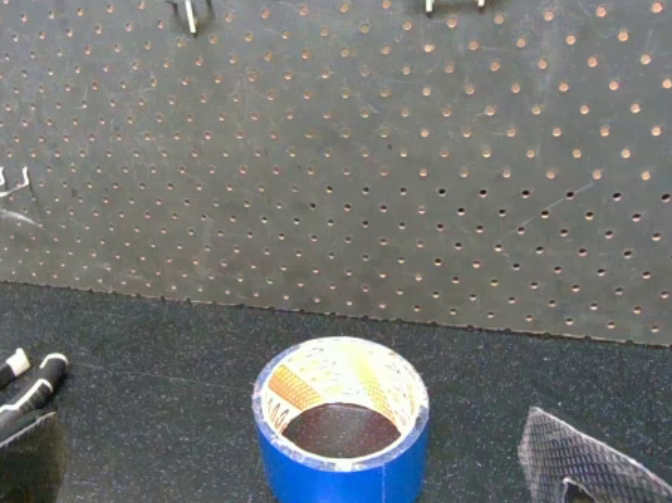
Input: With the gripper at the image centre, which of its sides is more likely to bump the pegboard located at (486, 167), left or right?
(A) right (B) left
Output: (A) right
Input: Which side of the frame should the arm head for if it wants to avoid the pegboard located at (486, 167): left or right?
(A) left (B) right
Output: (A) left
